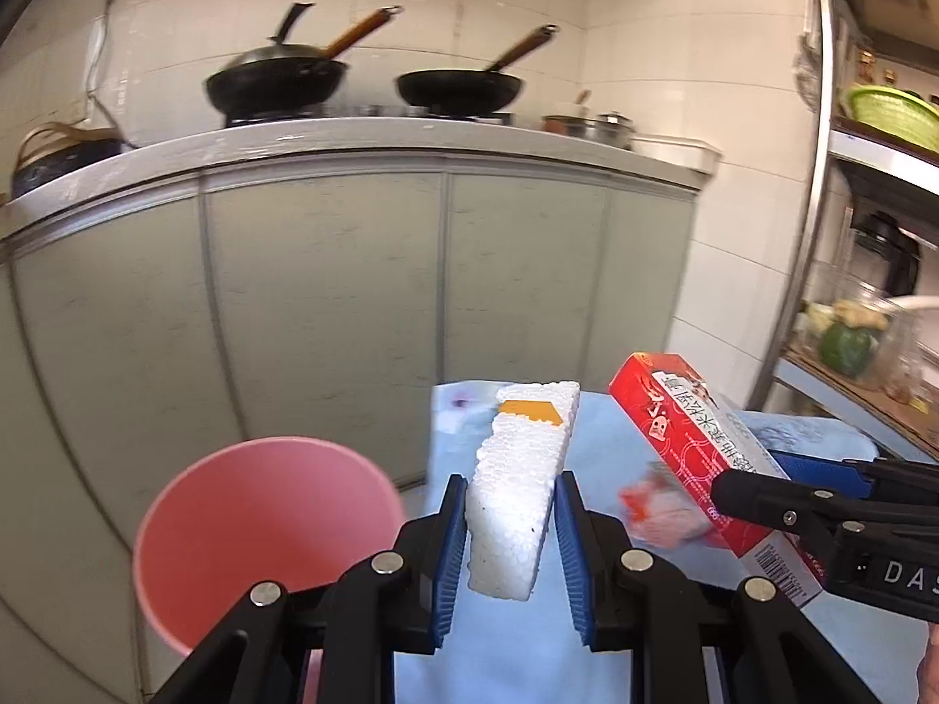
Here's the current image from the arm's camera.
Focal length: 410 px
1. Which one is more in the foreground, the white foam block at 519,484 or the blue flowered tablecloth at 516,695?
The nearer one is the white foam block.
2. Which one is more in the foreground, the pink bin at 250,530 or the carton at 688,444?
The nearer one is the carton.
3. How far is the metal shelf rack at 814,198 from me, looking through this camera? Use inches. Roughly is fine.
18 inches or so.
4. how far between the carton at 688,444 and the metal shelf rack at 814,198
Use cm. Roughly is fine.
57 centimeters or so.
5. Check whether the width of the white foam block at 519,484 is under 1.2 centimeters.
no
